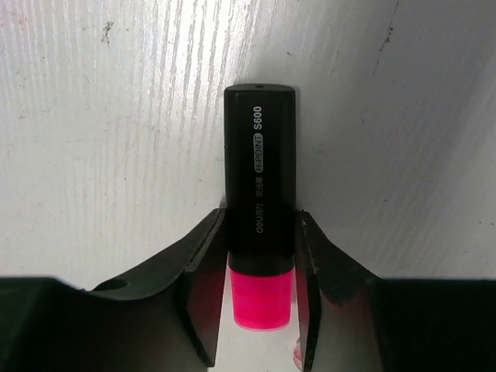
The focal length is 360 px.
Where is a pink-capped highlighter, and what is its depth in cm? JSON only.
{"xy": [259, 111], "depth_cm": 12.0}
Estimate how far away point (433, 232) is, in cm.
14.9
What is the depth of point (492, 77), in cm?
12.0
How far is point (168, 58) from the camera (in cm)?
12.4
